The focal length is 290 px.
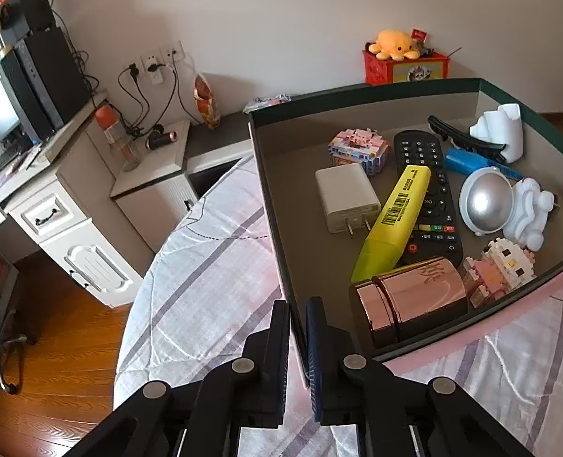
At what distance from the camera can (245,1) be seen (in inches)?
32.59

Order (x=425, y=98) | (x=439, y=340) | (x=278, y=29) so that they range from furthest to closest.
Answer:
(x=278, y=29)
(x=425, y=98)
(x=439, y=340)

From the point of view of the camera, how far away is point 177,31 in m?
0.853

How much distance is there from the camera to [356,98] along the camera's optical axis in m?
0.256

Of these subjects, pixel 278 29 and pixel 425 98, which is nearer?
pixel 425 98

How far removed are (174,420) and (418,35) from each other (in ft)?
4.750

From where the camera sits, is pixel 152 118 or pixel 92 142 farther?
pixel 152 118

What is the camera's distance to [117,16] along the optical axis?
2.408 ft

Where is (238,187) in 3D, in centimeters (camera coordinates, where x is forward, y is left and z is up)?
(26.9, 4.0, 3.9)

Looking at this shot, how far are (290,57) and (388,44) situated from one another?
0.394m

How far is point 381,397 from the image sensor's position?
0.061 metres

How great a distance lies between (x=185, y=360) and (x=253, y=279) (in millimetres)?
73

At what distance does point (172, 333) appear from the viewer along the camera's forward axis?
0.177m

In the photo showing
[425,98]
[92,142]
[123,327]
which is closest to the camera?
[425,98]

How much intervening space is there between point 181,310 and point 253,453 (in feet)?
0.358

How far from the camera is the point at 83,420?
75.1cm

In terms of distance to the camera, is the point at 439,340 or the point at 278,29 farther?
the point at 278,29

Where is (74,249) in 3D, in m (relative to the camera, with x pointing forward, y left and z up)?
(0.802, 0.712, -0.068)

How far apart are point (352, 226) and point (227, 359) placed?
122mm

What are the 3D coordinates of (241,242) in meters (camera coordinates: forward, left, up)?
(0.220, 0.031, -0.011)

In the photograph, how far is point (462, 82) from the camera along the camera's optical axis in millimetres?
249

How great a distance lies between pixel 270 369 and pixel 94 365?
1266mm

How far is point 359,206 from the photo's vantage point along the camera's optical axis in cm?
18.9
